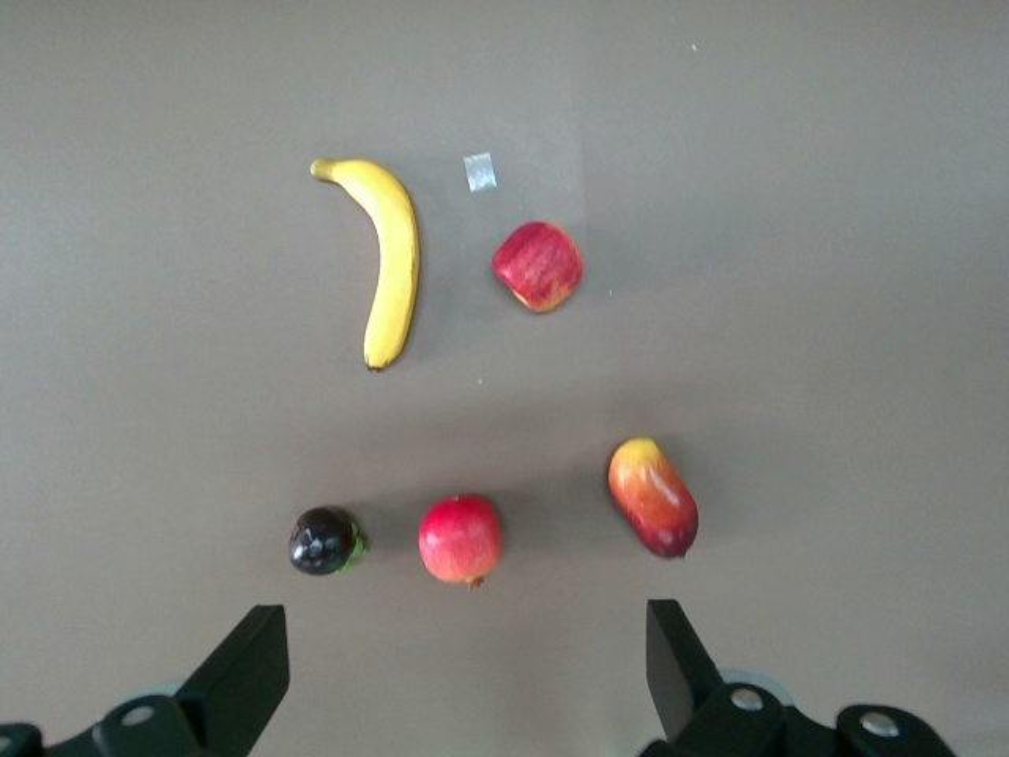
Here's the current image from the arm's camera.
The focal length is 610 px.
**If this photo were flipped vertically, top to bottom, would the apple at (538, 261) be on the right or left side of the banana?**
right

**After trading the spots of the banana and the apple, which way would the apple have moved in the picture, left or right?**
left

